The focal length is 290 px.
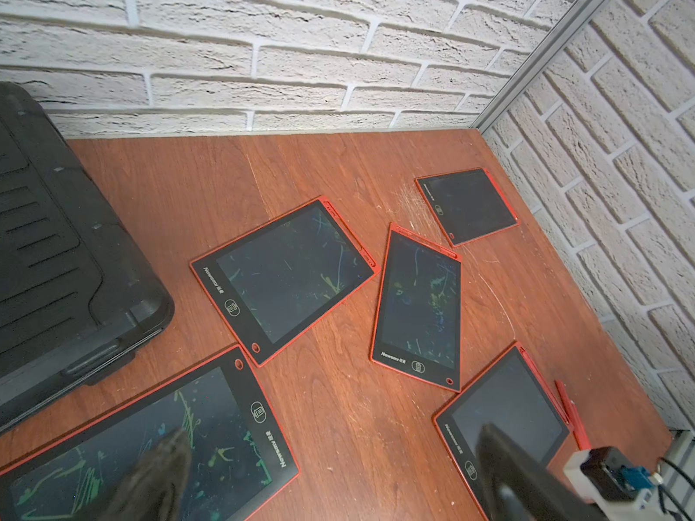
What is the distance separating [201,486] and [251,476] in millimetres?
45

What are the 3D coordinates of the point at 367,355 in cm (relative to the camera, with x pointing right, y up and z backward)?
(2.5, -11.7, -38.1)

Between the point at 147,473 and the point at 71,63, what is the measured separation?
439 mm

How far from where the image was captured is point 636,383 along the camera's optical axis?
0.564m

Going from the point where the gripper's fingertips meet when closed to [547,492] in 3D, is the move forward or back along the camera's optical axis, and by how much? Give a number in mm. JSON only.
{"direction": "back", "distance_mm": 27}

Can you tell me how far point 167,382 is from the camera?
28.6 cm

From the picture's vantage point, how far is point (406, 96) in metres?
0.574

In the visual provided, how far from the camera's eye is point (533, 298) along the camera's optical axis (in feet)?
1.817

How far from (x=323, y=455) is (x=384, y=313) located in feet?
0.597

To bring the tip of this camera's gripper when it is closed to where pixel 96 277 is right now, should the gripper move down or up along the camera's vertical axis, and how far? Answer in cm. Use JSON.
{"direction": "up", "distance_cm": 3.9}

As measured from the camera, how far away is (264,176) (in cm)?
43.9

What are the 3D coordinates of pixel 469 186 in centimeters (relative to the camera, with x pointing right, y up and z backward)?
(25.4, 14.4, -62.5)

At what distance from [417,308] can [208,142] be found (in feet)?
1.270

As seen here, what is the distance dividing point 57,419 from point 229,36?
0.426 m

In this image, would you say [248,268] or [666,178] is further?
[666,178]

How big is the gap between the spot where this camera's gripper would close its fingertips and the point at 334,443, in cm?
26.9

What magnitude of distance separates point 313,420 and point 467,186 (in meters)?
0.517

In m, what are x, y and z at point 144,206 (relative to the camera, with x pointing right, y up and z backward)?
(-0.251, 0.062, -0.353)

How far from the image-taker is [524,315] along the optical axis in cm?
52.4

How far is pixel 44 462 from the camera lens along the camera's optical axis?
231mm

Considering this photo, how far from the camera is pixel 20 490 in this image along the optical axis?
220 mm

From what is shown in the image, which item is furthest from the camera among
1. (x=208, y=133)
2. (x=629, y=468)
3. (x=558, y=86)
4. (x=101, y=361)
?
(x=558, y=86)

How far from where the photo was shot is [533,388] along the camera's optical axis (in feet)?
1.515

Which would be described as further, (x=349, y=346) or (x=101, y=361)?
(x=349, y=346)

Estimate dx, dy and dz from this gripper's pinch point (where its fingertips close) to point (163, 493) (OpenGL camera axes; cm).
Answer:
(-4.6, -0.5, 2.0)

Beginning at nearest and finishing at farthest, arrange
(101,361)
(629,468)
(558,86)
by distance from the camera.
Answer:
(101,361), (629,468), (558,86)

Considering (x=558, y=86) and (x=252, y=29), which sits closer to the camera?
(x=252, y=29)
